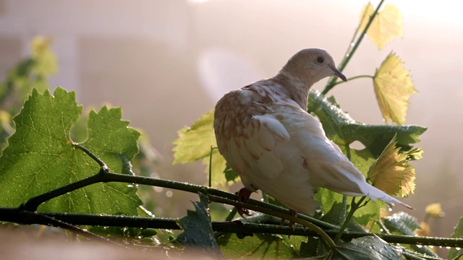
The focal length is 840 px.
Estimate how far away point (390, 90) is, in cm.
109.9
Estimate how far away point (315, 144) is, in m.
0.734
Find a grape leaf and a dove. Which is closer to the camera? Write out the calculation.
Grape leaf: pixel (359, 131), depth ≈ 97.5 cm
Dove: pixel (287, 138), depth ≈ 74.0 cm
Comparison: 74.0 < 97.5
Closer: dove
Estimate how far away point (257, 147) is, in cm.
75.1
